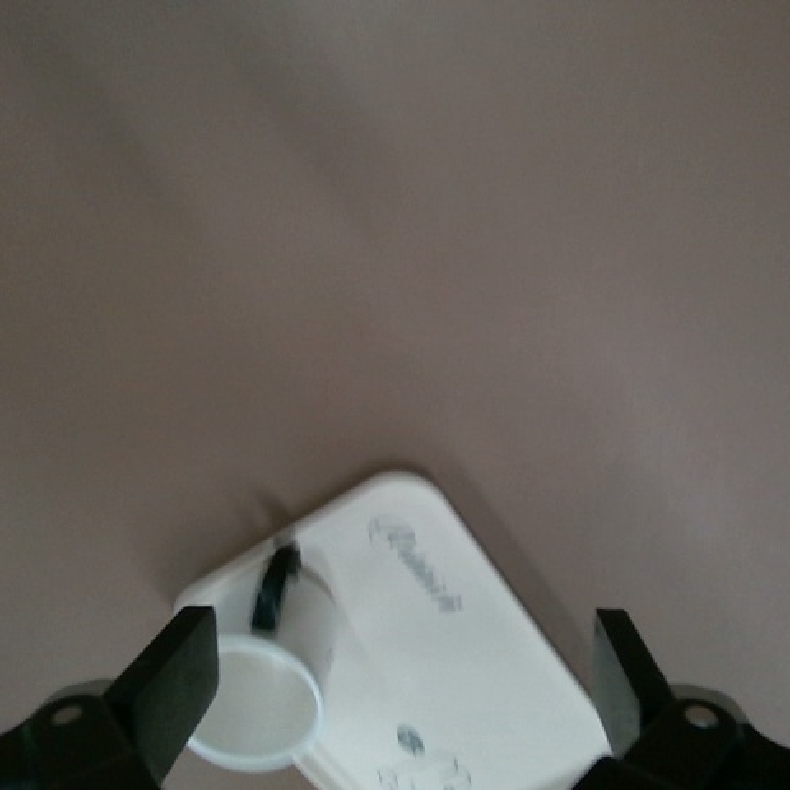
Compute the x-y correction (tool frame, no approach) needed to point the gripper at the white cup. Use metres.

left: 0.109 meters; down: 0.169 meters

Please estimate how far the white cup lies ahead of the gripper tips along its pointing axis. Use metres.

0.235 meters

